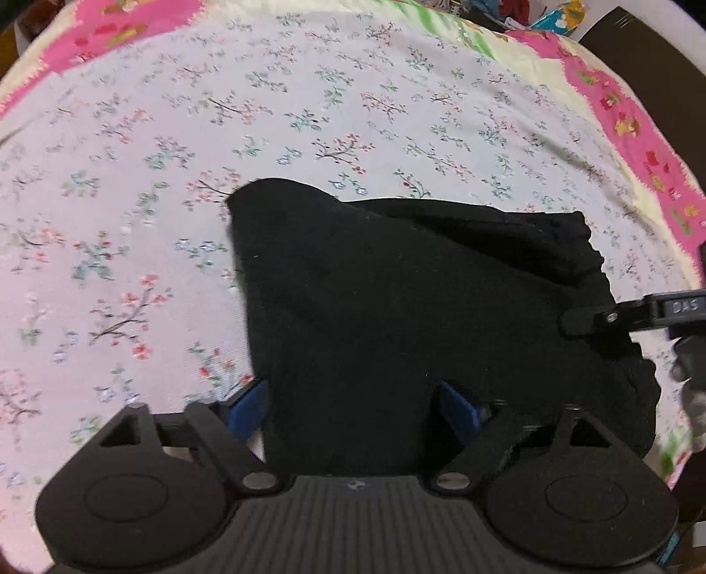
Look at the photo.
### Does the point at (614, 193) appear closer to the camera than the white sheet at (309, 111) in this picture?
no

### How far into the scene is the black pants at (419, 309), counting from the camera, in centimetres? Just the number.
15.4

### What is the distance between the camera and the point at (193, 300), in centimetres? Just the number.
17.5

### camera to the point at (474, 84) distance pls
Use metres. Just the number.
0.433

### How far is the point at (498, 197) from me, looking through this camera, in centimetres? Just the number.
30.0

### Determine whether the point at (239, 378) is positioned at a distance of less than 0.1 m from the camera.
no

